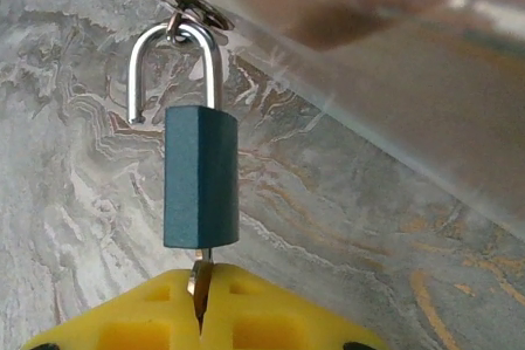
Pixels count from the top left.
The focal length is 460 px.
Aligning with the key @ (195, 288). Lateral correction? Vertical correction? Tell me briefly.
0.1 centimeters left and 1.0 centimeters up, then it's aligned.

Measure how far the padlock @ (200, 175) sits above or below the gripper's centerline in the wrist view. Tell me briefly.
Roughly 3.0 centimeters up.

